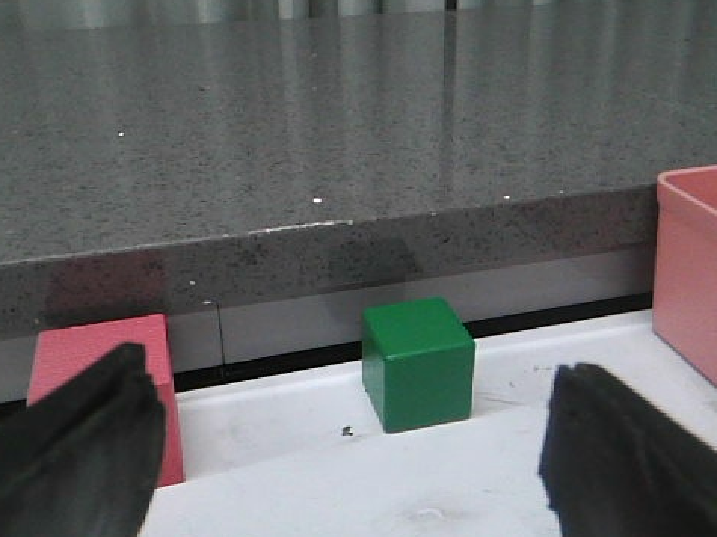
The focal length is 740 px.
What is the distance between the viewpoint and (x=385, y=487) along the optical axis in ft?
1.180

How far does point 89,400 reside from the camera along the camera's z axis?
0.294 feet

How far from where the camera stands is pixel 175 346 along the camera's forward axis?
41.4 centimetres

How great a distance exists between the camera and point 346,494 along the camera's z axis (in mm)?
357

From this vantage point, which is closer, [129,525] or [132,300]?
[129,525]

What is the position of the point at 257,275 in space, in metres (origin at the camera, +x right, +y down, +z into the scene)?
(-0.055, 0.004, 0.402)

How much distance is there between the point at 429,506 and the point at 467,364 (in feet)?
0.238

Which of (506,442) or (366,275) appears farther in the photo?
(366,275)

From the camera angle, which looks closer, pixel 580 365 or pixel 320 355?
pixel 580 365

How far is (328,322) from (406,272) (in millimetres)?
54

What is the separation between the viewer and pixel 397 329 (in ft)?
1.280

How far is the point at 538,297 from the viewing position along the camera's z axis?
47.1 centimetres

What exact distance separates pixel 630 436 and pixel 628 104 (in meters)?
0.562

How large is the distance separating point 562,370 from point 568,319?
0.395m

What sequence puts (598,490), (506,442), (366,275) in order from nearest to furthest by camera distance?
(598,490)
(506,442)
(366,275)

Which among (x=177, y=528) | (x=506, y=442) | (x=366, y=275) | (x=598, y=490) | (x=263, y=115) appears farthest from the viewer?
(x=263, y=115)

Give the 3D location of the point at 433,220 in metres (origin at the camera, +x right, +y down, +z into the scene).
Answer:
(0.042, -0.027, 0.414)

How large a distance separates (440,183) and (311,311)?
0.111 meters

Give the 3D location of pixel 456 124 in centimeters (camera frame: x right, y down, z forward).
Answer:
(7.4, -10.9, 55.4)

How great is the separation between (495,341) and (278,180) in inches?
6.64

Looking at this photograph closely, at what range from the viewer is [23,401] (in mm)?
411

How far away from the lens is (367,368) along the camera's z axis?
0.411 metres

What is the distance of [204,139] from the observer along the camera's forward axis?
1.722 ft
